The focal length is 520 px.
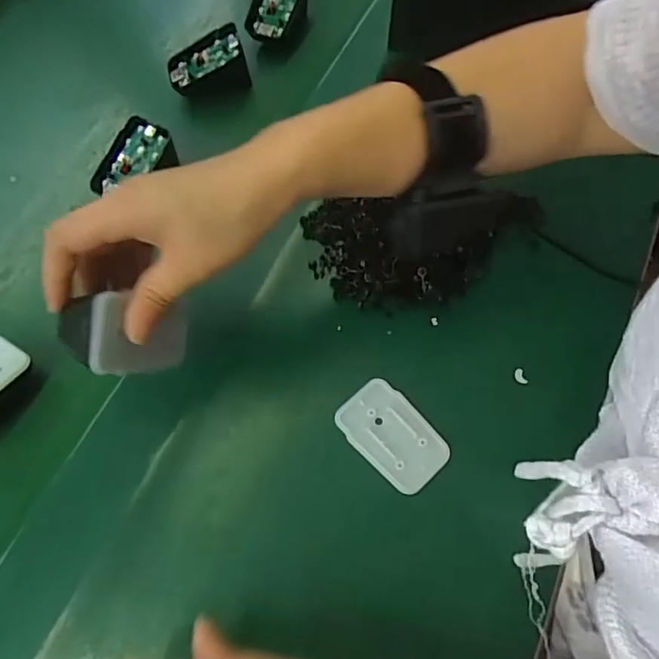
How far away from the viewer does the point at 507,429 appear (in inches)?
14.30

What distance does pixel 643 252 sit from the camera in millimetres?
417

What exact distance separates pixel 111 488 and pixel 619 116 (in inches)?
14.24

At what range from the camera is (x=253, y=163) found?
0.25 meters

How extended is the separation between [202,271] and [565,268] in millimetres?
253

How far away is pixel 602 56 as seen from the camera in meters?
0.27

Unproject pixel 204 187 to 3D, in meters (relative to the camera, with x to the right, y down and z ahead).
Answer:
(-0.059, -0.068, 0.248)

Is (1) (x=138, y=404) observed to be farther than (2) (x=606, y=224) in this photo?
No

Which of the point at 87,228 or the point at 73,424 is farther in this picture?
the point at 73,424

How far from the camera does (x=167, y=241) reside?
255 mm

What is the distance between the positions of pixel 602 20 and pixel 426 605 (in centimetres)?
34.1

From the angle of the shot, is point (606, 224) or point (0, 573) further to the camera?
point (606, 224)

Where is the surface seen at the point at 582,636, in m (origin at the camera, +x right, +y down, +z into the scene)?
(0.145, 0.176, 0.298)

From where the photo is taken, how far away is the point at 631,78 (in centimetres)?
25.6

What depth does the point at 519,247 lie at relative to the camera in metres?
0.37

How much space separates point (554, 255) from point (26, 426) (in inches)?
14.74

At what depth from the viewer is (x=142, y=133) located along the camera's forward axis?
1.300 feet

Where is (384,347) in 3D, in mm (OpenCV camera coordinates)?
(40, 13, 373)

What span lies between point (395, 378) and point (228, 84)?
0.29 metres

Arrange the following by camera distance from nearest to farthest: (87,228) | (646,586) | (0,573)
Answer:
(646,586)
(87,228)
(0,573)

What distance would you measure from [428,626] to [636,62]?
325 millimetres

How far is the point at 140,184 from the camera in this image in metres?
0.25

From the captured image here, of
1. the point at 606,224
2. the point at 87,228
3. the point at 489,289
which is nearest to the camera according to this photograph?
the point at 87,228
